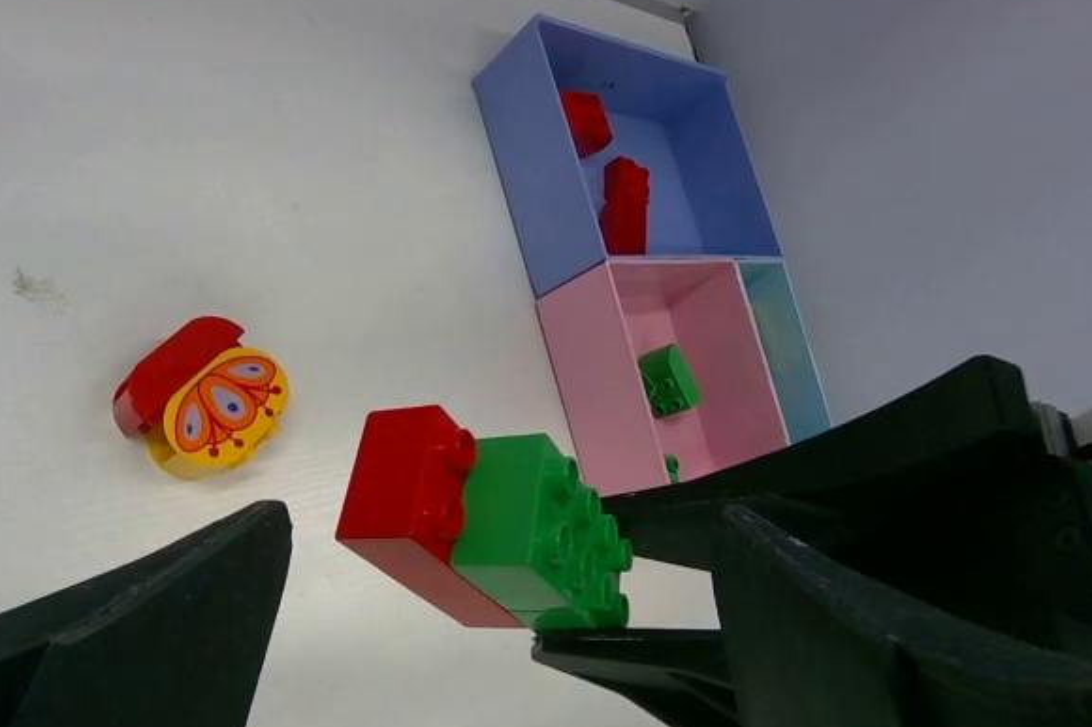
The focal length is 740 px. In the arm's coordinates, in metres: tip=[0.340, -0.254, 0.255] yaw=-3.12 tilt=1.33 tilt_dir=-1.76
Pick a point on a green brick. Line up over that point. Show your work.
Green brick: pixel (539, 547)
Going straight down, the gripper lands at: (478, 524)
Gap right in the image: about 0.010 m
Gap up in the image: about -0.005 m
Image right, in the arm's axes = (cos(yaw), sin(yaw)) = (cos(-3.12), sin(-3.12)) = (-1.000, -0.022)
Image up, in the arm's axes = (-sin(yaw), cos(yaw)) = (0.022, -1.000)
Move = gap right * image right + gap up * image up = 0.010 * (-1.000, -0.022) + (-0.005) * (0.022, -1.000) = (-0.010, 0.005) m
Target = tip + move = (0.340, -0.254) + (-0.010, 0.005) = (0.330, -0.249) m
Distance to move = sqrt((-0.010)^2 + 0.005^2) = 0.011 m
Lined up to begin with (within 0.02 m)? 0.011 < 0.02, so yes
